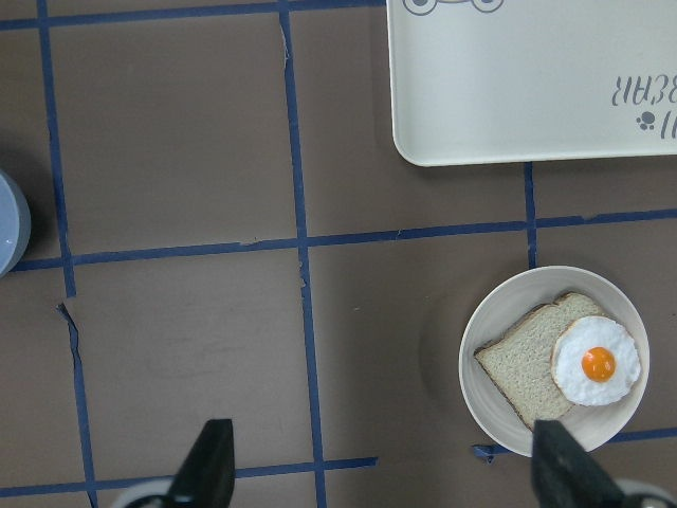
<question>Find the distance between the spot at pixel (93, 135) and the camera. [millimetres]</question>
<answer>496 mm</answer>
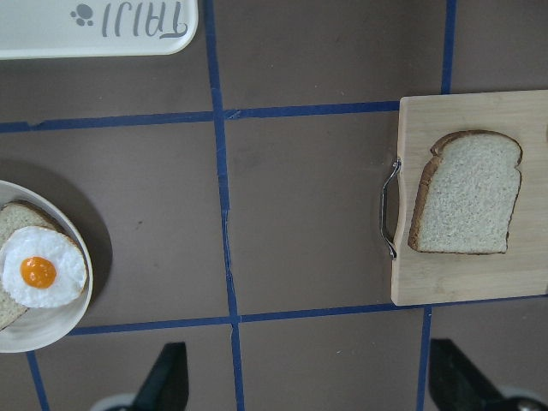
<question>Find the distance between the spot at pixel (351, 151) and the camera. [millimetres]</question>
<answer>427 mm</answer>
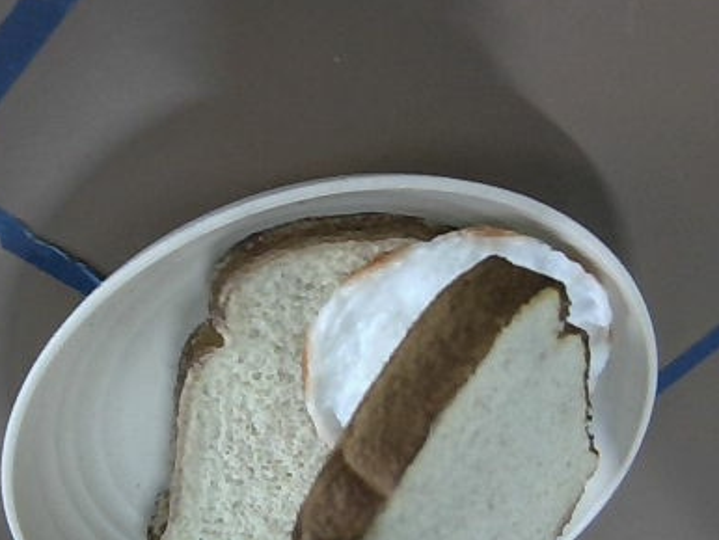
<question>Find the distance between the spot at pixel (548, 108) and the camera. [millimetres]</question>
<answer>240 mm</answer>
